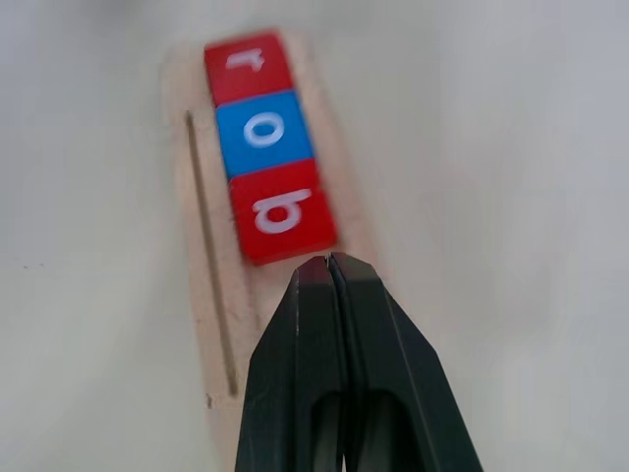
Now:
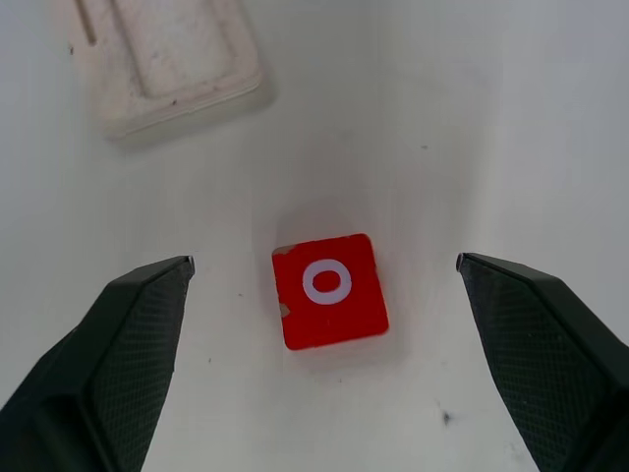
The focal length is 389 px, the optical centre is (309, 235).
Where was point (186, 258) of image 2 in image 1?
on the gripper
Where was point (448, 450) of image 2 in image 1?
out of view
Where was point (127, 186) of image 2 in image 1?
out of view
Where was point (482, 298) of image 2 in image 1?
on the gripper
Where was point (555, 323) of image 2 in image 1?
on the gripper
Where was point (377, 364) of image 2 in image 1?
out of view
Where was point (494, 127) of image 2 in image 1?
out of view
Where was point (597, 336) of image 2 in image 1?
on the gripper
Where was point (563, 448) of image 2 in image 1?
on the gripper
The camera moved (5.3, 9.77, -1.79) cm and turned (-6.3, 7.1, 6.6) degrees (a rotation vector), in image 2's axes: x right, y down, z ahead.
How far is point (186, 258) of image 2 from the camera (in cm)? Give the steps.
Same point in image 1: it moves with the camera, so can't triangulate
Depth by eye: about 10.0 cm
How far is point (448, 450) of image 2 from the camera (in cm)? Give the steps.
Same point in image 1: out of view, so can't triangulate
Depth by eye: about 12.8 cm
